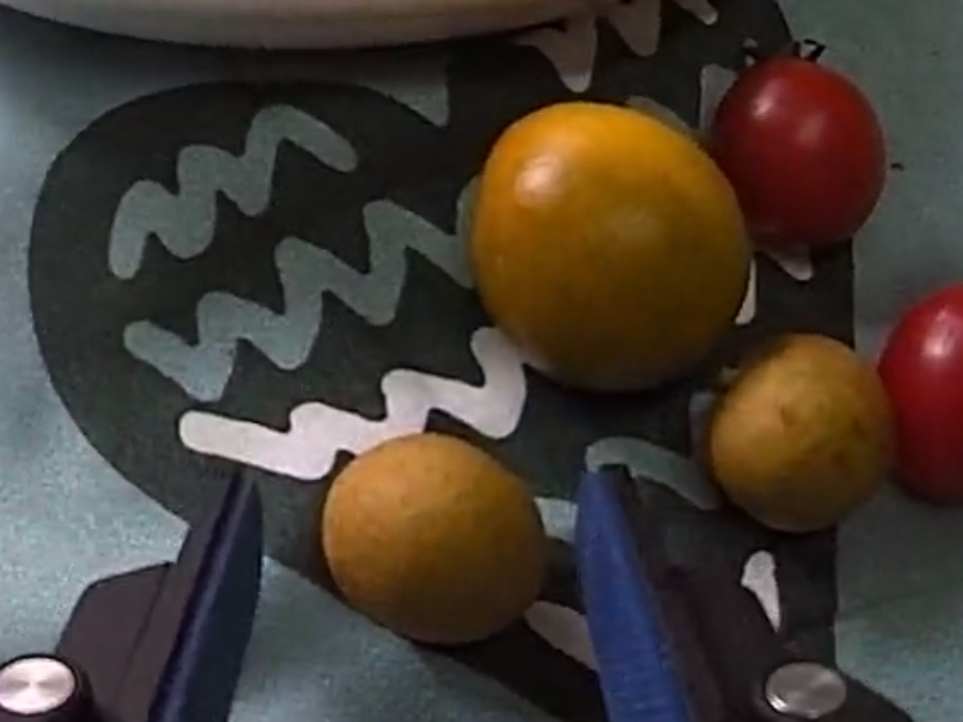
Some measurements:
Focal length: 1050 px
Q1. Split the photo with one vertical cut so the small yellow-brown fruit at <437, 536> and the big yellow-orange fruit at <613, 243> land in different parts: is the small yellow-brown fruit at <437, 536> in the right or left part?
A1. Left.

Q2. Counting items across the picture from one side, which side, left or right, should you count from for the big yellow-orange fruit at <613, 243> to be counted after the small yellow-brown fruit at <437, 536>?
A2. Left.

Q3. If a horizontal line sweeps down the photo from its top edge, which would it touch first, the small yellow-brown fruit at <437, 536> or the big yellow-orange fruit at <613, 243>?
A3. The big yellow-orange fruit.

